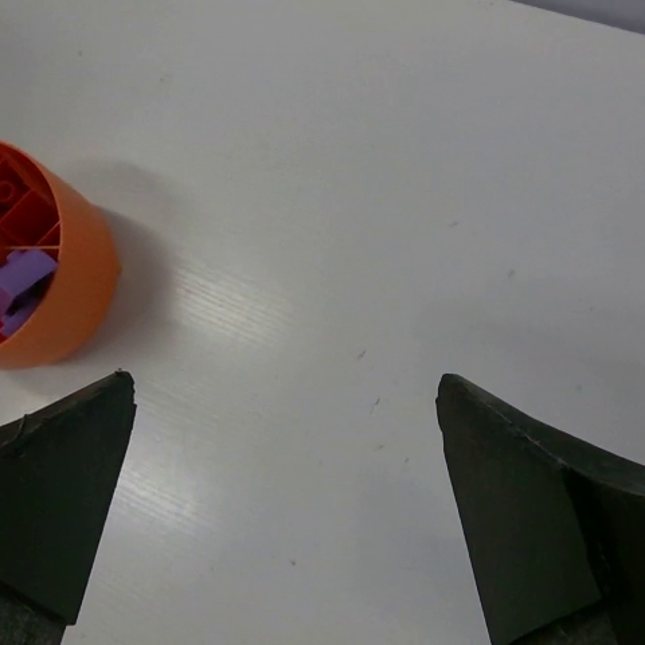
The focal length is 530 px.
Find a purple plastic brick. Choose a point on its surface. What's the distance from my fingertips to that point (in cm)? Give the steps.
Where the fingertips would meet: at (283, 385), depth ≈ 14.9 cm
Purple plastic brick: at (10, 282), depth ≈ 29.7 cm
Ahead = object depth - fingertip depth = 29.7 - 14.9 = 14.8 cm
Right of the fingertips ≈ -15.9 cm
Down from the fingertips ≈ -3.9 cm
Total distance = sqrt(ahead^2 + right^2 + down^2) = sqrt(14.8^2 + (-15.9)^2 + (-3.9)^2) = 22.1 cm
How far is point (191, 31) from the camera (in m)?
0.436
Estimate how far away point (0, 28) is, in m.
0.461
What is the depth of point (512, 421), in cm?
10.6
